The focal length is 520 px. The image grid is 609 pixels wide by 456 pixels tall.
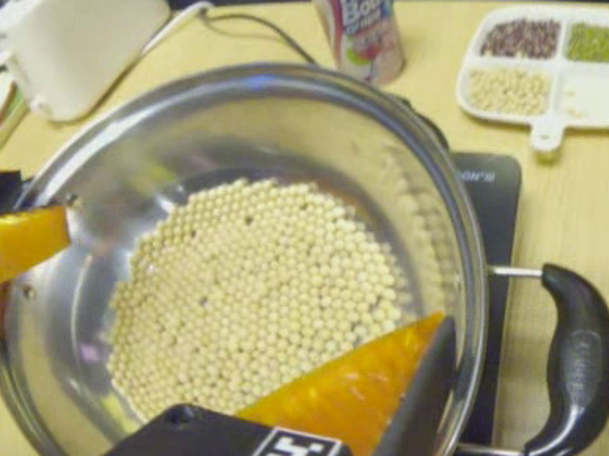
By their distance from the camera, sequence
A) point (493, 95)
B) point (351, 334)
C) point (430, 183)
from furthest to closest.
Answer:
point (493, 95) → point (351, 334) → point (430, 183)

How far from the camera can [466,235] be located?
0.177 meters

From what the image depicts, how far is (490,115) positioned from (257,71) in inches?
7.21

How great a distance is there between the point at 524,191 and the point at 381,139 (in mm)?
138

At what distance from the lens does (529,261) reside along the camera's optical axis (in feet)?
0.932

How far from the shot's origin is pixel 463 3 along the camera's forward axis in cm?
46.9

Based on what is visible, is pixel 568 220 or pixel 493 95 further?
pixel 493 95

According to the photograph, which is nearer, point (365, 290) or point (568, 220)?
point (365, 290)

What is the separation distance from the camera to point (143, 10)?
61.8 centimetres

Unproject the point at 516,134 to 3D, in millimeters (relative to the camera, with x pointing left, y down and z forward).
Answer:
(-154, -77, 342)

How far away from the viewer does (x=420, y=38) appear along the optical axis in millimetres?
455

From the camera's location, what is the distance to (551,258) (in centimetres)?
27.9

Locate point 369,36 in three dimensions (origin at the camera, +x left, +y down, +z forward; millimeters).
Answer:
(-45, -172, 386)

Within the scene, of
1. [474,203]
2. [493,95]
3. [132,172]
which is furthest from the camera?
[493,95]

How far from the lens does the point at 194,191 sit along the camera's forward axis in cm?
31.3

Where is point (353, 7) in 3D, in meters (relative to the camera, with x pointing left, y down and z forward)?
(-0.026, -0.187, 0.359)

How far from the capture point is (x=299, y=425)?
10.7 centimetres

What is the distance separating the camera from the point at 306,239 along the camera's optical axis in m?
0.277

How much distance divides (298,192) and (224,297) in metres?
0.079

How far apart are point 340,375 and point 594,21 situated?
420 millimetres

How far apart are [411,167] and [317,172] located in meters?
0.077

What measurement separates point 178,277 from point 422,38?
342mm
